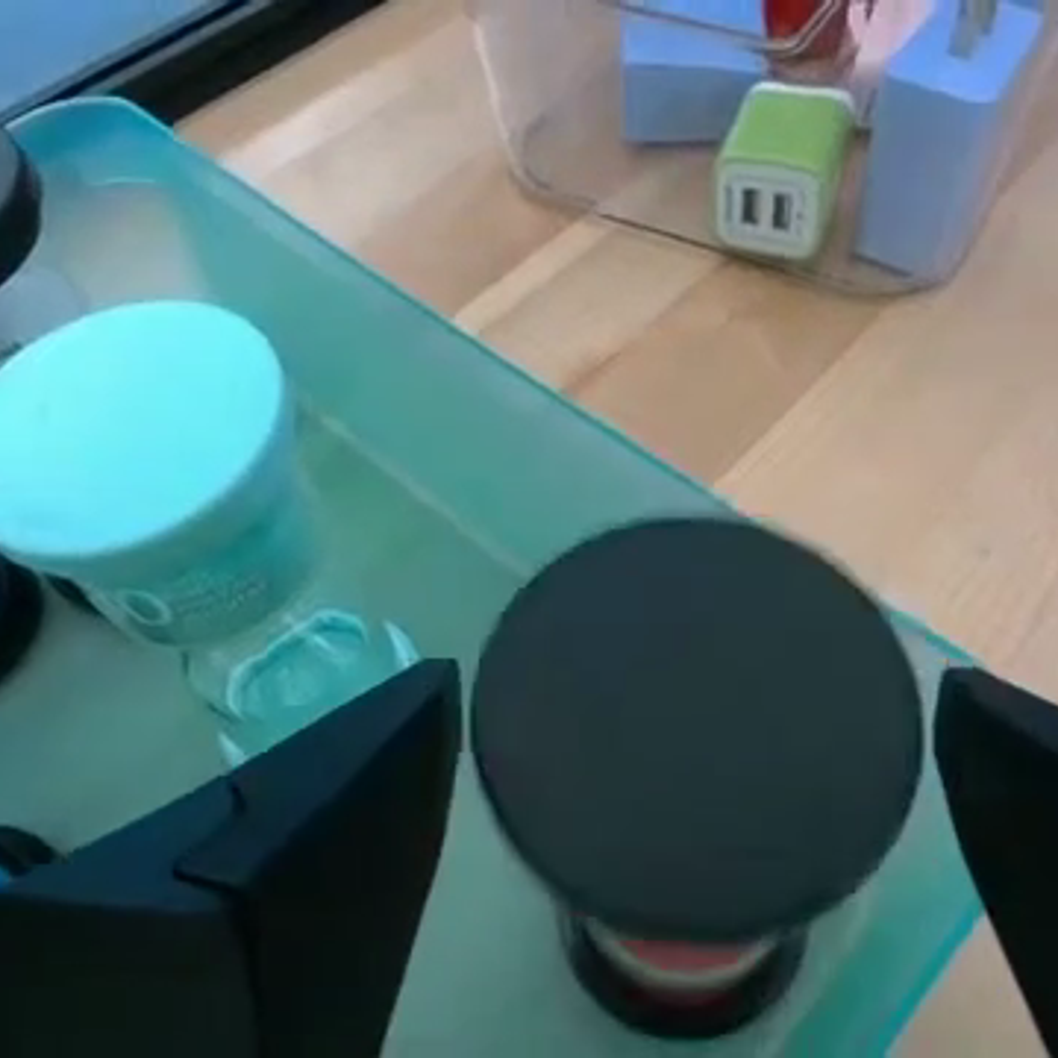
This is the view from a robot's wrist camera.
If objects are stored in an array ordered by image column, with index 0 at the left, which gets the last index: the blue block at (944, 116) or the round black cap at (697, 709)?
the blue block
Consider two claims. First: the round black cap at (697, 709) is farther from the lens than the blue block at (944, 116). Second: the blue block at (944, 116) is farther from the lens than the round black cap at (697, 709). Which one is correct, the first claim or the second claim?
the second claim
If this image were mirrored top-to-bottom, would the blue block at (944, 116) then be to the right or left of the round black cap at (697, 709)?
right
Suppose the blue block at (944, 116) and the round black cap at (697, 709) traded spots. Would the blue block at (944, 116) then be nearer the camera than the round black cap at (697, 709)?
yes
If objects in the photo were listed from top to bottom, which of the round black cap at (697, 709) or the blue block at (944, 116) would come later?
the round black cap
